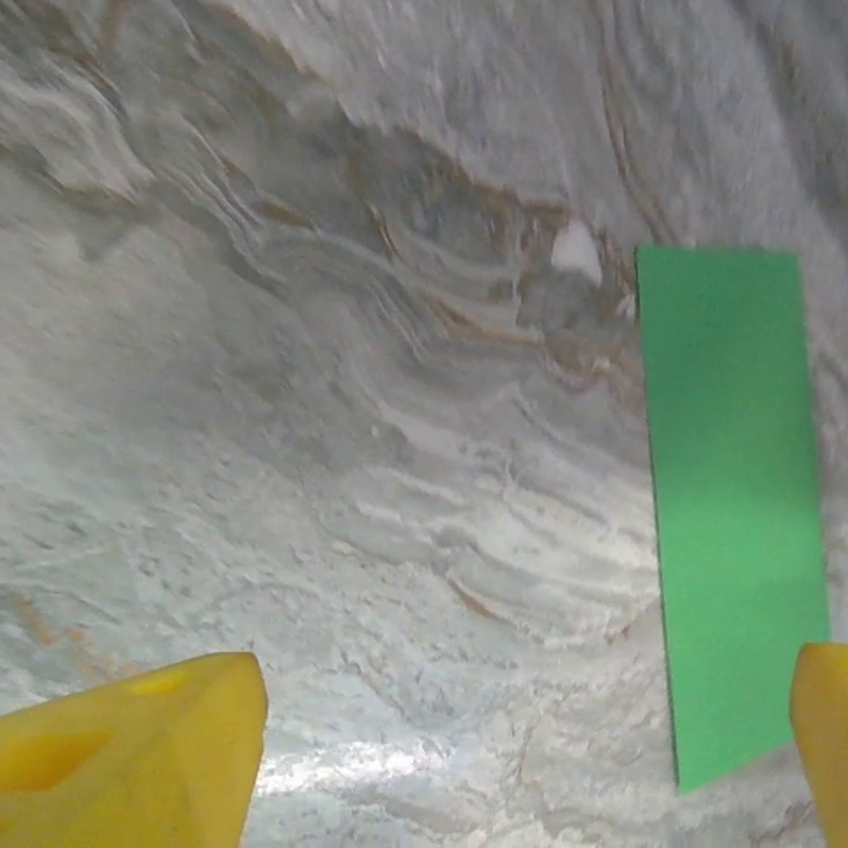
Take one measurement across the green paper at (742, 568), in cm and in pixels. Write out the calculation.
Real size ≈ 20.5 cm
Endpoints: (717, 250), (757, 756)
Apparent size = √((757 − 717)² + (756 − 250)²) = 508 px
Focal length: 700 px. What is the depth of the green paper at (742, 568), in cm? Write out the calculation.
Depth = focal length × real size / apparent size = 700 × 20.5 / 508 = 28.2 cm
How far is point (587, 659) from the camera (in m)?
0.226
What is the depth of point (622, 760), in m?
0.236
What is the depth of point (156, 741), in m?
0.068
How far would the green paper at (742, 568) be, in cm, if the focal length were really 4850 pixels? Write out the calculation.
Depth = focal length × real size / apparent size = 4850 × 20.5 / 508 = 195.7 cm
